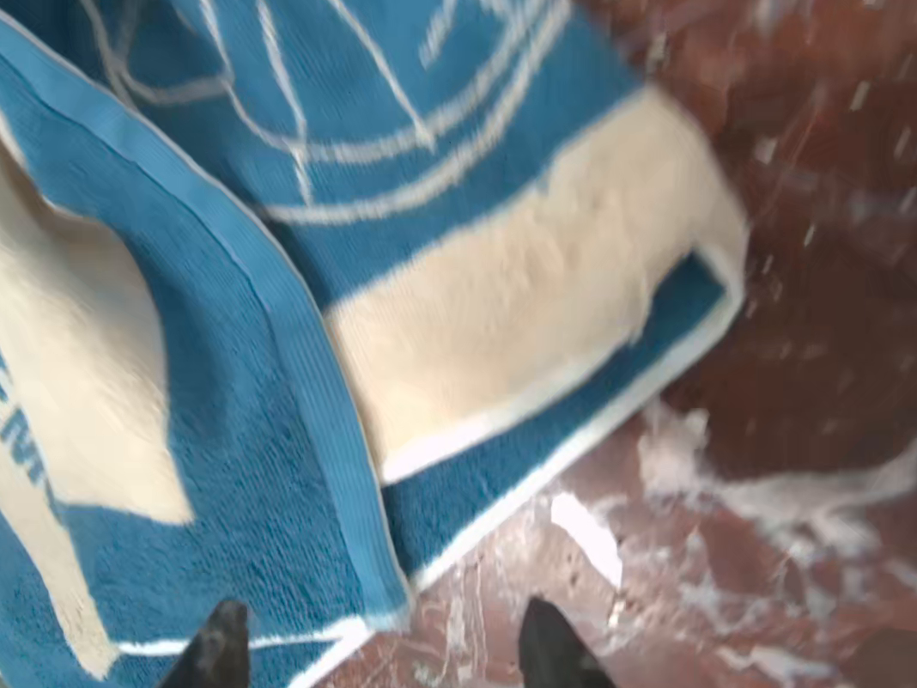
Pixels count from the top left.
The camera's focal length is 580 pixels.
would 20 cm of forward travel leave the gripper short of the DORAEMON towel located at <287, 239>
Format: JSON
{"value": false}

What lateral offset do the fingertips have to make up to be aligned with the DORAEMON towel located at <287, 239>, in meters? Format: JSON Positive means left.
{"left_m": 0.025}

